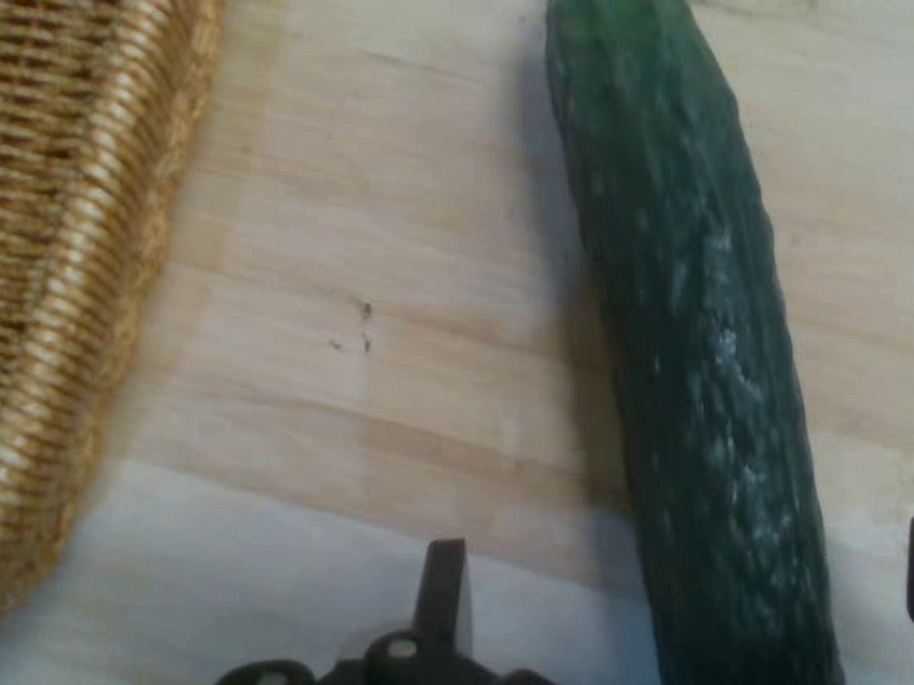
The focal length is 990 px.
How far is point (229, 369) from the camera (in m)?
0.235
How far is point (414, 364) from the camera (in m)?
0.233
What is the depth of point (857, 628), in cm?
21.7
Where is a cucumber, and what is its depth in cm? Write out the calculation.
Position in the image: (676, 231)
Edge pixels: (614, 369), (789, 336)
Apparent size = √((789 - 614)² + (369 - 336)²) = 178 px
True size ≈ 3.4 cm
Depth = focal length × true size / apparent size = 990 × 3.4 / 178 = 18.9 cm
